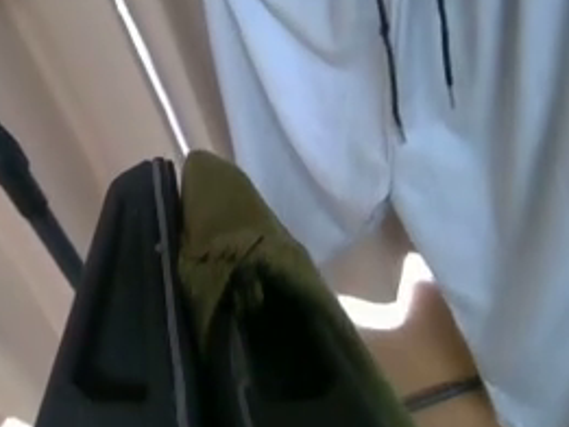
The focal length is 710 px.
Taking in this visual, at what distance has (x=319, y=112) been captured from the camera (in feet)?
2.356

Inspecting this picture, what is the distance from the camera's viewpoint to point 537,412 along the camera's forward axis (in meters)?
0.821

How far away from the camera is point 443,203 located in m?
0.679

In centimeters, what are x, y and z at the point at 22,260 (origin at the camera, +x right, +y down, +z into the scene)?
(-38.0, 6.9, 97.8)

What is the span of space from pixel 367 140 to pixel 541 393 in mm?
319

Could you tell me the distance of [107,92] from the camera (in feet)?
2.773

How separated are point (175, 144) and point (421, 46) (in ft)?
1.444

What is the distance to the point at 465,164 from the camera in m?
0.629

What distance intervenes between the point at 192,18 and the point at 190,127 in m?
0.151

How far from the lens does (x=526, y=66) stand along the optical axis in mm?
482

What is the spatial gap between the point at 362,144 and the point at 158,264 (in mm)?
612

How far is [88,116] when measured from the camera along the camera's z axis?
878mm

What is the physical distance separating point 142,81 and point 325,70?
10.10 inches

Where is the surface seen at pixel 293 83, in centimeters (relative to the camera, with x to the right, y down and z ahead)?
(0.4, -12.6, 71.2)

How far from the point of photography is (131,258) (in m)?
0.097

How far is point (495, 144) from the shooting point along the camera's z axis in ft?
1.922

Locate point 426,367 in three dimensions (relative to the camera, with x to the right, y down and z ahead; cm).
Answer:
(21.6, 24.7, 120.8)

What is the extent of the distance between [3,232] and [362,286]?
0.553 metres

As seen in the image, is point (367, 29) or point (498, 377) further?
point (498, 377)
